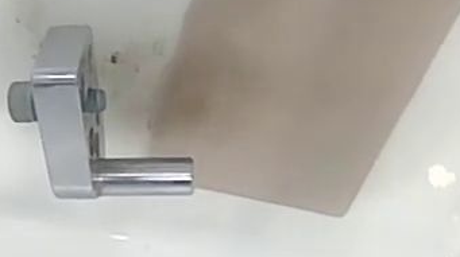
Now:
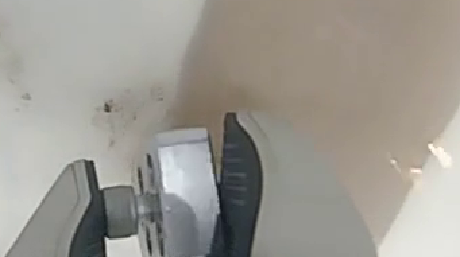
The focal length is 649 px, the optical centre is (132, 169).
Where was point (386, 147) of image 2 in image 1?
[359, 110]
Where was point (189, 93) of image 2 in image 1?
[186, 49]
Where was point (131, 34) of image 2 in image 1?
out of view
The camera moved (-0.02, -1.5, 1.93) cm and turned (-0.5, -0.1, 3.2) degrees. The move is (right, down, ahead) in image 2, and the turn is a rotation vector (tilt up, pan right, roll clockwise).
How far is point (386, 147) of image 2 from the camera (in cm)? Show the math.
Match in image 1: (359, 110)
Lens distortion: small
Without the rotation = (359, 110) rotated by (0.5, 0.1, -3.2) degrees = (357, 92)
Shift in y = 92 − 147 = -55 px
Pixels from centre = 92 − 169 = -77 px
Depth = (focal length × move down − pixels from centre × move ahead) ÷ shift = (649 × (-1.5) − (-77) × 1.93) ÷ (-55) = (-973.5 − (-148.61)) ÷ (-55) = -824.89 ÷ (-55) = 15.0 cm
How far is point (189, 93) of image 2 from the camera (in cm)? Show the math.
Match in image 1: (186, 49)
Lens distortion: small
Without the rotation = (186, 49) rotated by (0.5, 0.1, -3.2) degrees = (180, 40)
Shift in y = 40 − 93 = -53 px
Pixels from centre = 40 − 169 = -129 px
Depth = (focal length × move down − pixels from centre × move ahead) ÷ shift = (649 × (-1.5) − (-129) × 1.93) ÷ (-53) = (-973.5 − (-248.97)) ÷ (-53) = -724.53 ÷ (-53) = 13.7 cm
